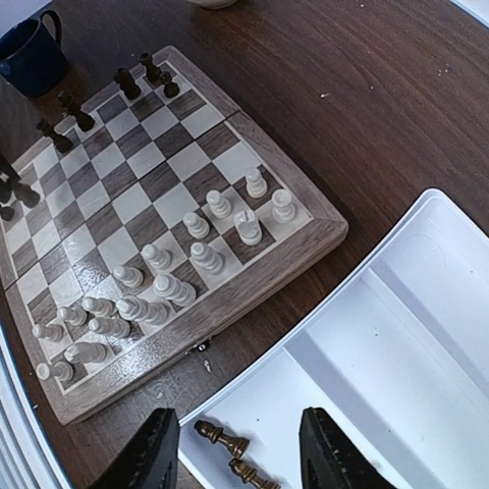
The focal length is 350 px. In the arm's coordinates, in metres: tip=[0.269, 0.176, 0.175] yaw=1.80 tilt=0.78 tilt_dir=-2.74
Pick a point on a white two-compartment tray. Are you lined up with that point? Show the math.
White two-compartment tray: at (426, 354)
Where the gripper would land, going straight down: (275, 388)
Gap right in the image ≈ 0.119 m
Gap up in the image ≈ 0.015 m
Image right, in the arm's axes = (cos(yaw), sin(yaw)) = (cos(1.80), sin(1.80)) = (-0.227, 0.974)
Image up, in the arm's axes = (-sin(yaw), cos(yaw)) = (-0.974, -0.227)
Move = gap right × image right + gap up × image up = 0.119 × (-0.227, 0.974) + 0.015 × (-0.974, -0.227) = (-0.042, 0.113) m
New position = tip + move = (0.269, 0.176) + (-0.042, 0.113) = (0.227, 0.289) m
Distance to move = √((-0.042)² + 0.113²) = 0.121 m
Lined up (within 0.02 m)? 0.121 ≥ 0.02, so no
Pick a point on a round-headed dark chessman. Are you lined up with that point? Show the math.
Round-headed dark chessman: at (7, 213)
Where the gripper would land, going straight down: (275, 388)
Gap right in the image ≈ -0.264 m
Gap up in the image ≈ 0.156 m
Image right, in the arm's axes = (cos(yaw), sin(yaw)) = (cos(1.80), sin(1.80)) = (-0.227, 0.974)
Image up, in the arm's axes = (-sin(yaw), cos(yaw)) = (-0.974, -0.227)
Move = gap right × image right + gap up × image up = -0.264 × (-0.227, 0.974) + 0.156 × (-0.974, -0.227) = (-0.092, -0.293) m
New position = tip + move = (0.269, 0.176) + (-0.092, -0.293) = (0.177, -0.117) m
Distance to move = √((-0.092)² + (-0.293)²) = 0.307 m
Lined up (within 0.02 m)? 0.307 ≥ 0.02, so no
